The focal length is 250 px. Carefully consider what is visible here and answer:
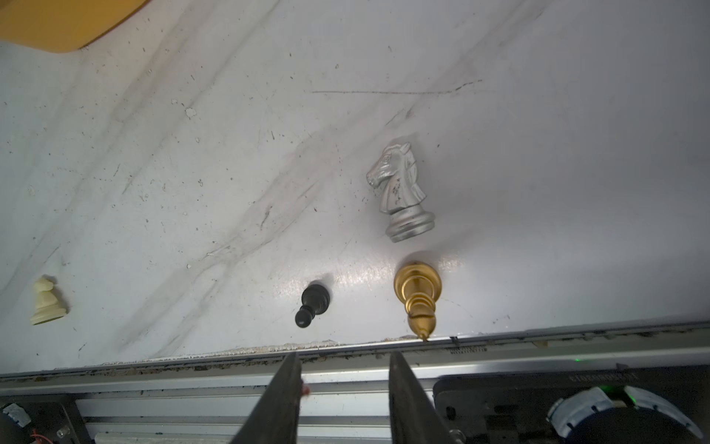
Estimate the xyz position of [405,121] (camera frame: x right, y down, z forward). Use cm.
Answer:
(3.6, -5.6, 14.9)

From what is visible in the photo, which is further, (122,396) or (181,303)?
(122,396)

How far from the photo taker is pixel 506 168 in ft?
0.465

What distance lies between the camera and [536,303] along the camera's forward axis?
151mm

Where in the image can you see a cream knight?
(46, 299)

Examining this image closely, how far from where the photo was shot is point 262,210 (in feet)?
0.605

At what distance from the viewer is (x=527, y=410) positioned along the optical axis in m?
0.158

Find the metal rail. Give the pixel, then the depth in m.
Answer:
(153, 380), 0.253 m

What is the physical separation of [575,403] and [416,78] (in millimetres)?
202

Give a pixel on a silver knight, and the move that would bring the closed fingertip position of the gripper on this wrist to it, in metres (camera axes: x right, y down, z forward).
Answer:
(401,192), offset (0.034, -0.067, 0.057)

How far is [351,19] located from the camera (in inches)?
5.74

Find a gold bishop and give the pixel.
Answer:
(418, 298)

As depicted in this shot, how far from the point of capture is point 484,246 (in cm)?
15.2

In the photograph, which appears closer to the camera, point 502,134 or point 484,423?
point 502,134

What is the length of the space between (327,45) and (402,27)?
0.045m

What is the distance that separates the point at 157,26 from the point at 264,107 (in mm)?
97

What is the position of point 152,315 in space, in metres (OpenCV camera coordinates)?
(-0.181, 0.082, 0.234)

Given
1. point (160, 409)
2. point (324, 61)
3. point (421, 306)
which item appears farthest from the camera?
point (160, 409)

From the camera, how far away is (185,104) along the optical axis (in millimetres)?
183

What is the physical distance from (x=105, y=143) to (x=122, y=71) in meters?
0.057

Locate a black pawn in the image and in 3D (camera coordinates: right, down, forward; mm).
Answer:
[313,303], at (-22, 54, 174)

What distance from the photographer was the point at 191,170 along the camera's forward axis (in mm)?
192
